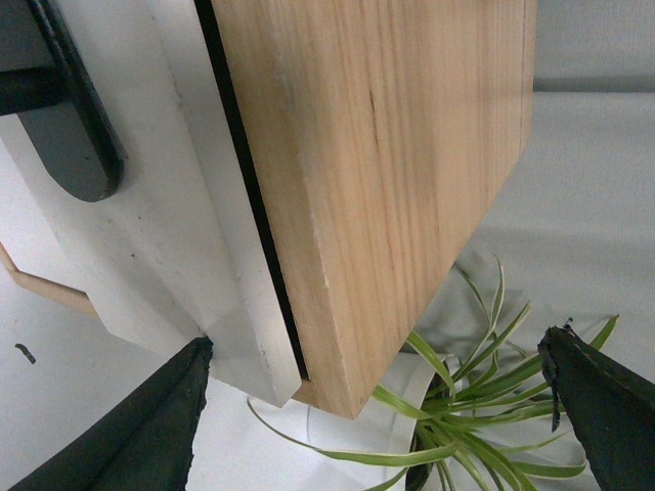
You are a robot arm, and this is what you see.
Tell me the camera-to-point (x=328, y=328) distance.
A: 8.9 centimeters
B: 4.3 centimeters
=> A
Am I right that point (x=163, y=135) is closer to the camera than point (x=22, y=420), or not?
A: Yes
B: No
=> A
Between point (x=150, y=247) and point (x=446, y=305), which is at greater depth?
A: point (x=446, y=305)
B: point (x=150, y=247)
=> A
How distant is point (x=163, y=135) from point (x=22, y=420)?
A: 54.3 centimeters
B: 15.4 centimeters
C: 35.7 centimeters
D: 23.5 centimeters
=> D
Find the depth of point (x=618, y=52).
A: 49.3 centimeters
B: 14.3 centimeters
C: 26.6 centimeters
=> C
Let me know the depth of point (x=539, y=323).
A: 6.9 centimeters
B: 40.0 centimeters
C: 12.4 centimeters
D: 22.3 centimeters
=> B
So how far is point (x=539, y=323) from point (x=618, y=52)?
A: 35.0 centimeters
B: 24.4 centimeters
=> B
